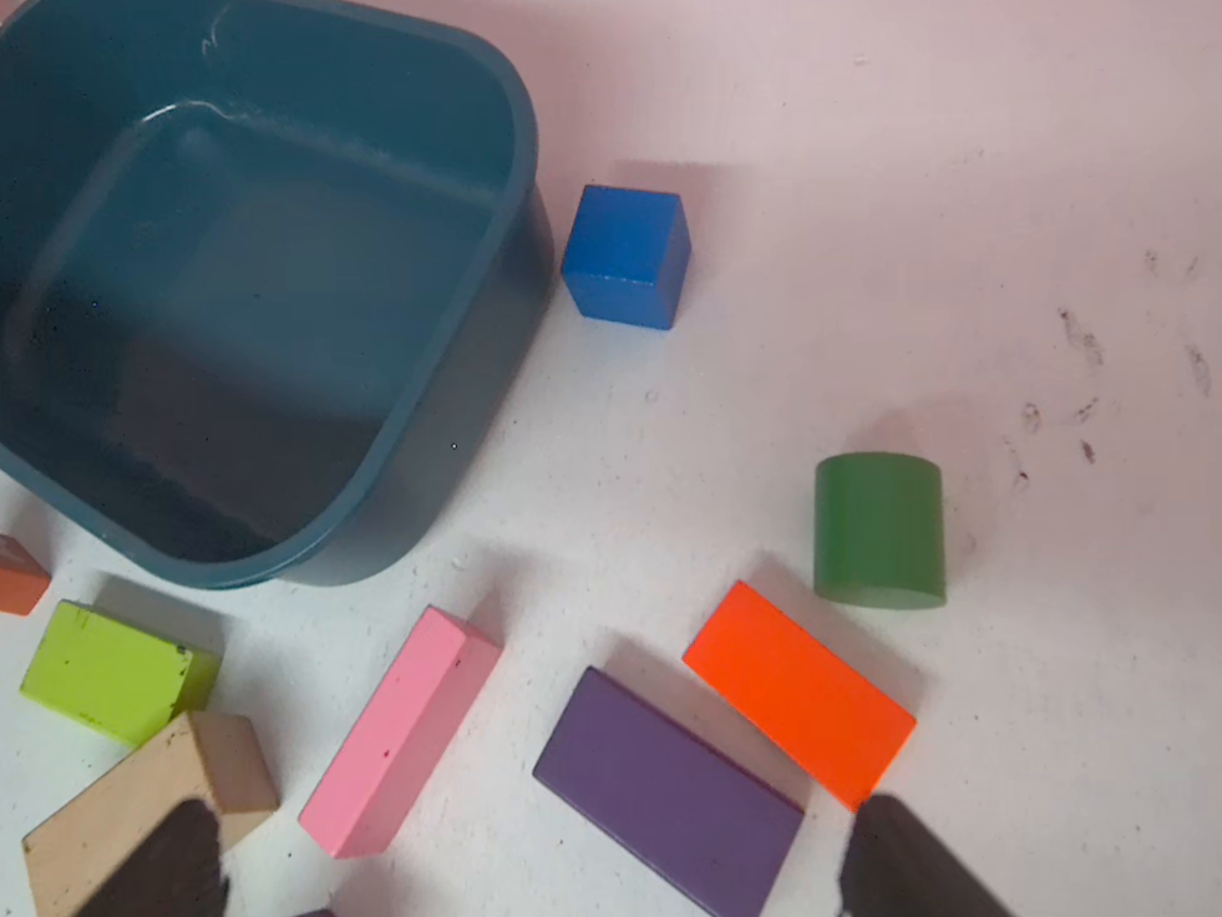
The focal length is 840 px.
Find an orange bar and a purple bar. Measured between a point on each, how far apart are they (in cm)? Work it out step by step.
Orange bar: pixel (807, 700), depth ≈ 20.6 cm
Purple bar: pixel (649, 784), depth ≈ 20.9 cm
Offset in the image plane ≈ 4.4 cm
Depth offset = 20.9 − 20.6 = 0.3 cm
Total distance = √(offset in the image plane² + depth offset²) = √(4.4² + 0.3²) = 4.4 cm
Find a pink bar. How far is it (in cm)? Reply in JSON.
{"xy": [375, 779], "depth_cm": 21.6}
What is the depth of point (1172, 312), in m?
0.224
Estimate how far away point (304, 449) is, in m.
0.290
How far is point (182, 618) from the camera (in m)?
0.283
